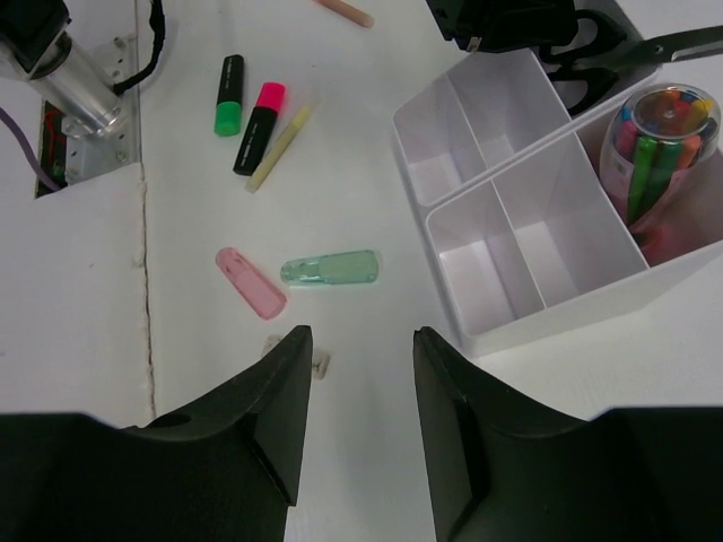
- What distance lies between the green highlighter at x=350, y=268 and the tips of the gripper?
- Roughly 22.7 centimeters.
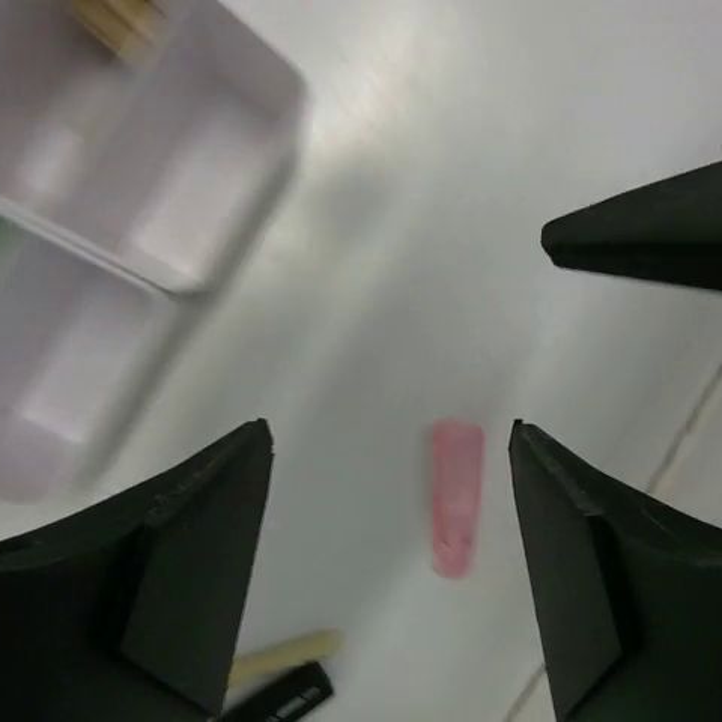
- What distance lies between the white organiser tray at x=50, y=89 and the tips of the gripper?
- Roughly 22.1 centimeters.
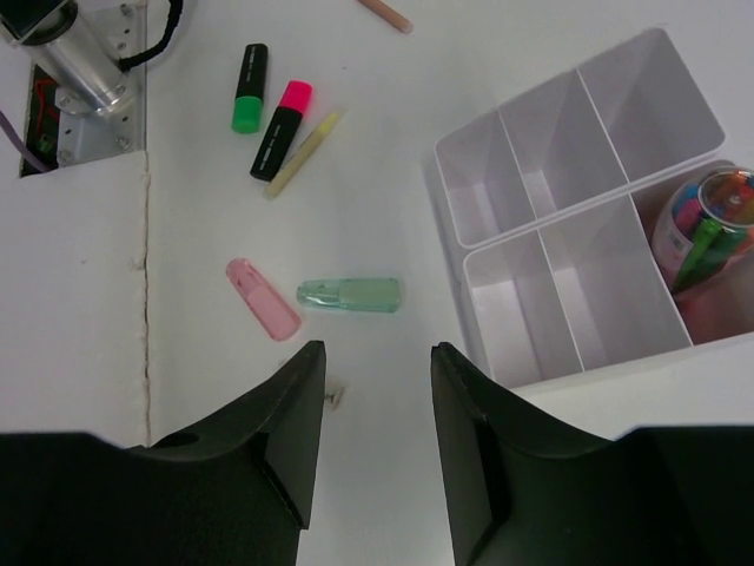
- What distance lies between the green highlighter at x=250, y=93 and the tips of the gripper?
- Roughly 38.8 centimeters.
